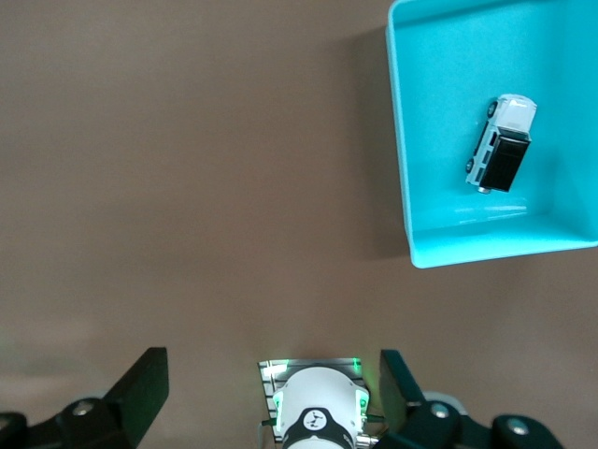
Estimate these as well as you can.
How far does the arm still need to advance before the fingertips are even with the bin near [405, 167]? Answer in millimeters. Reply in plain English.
298 mm.

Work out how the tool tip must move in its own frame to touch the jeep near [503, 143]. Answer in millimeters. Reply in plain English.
You'd move 277 mm right, 131 mm up and 319 mm forward.

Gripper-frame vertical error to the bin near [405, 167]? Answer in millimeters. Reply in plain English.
98 mm up.

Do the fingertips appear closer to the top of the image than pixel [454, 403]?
Yes.

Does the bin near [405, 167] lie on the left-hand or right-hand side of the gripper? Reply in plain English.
Confirmed: right.

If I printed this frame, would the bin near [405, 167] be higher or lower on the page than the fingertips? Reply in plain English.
The bin near [405, 167] is higher in the frame.

